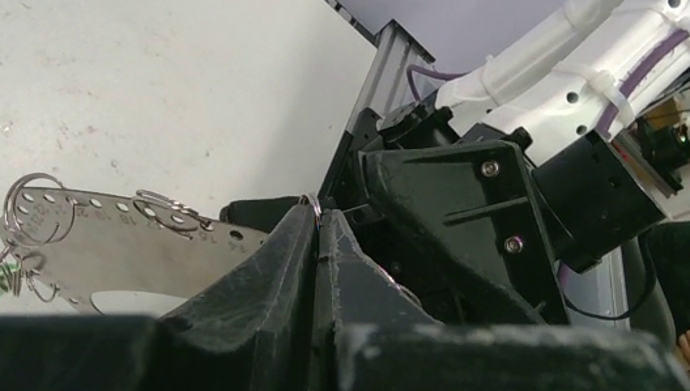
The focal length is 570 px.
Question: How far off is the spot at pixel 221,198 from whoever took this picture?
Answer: Looks like 51.0 centimeters.

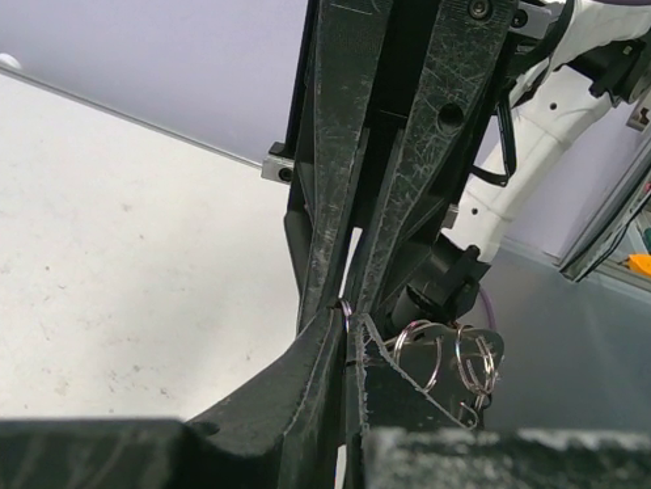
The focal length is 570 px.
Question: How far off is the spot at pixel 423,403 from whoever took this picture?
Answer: Looks like 8.4 centimeters.

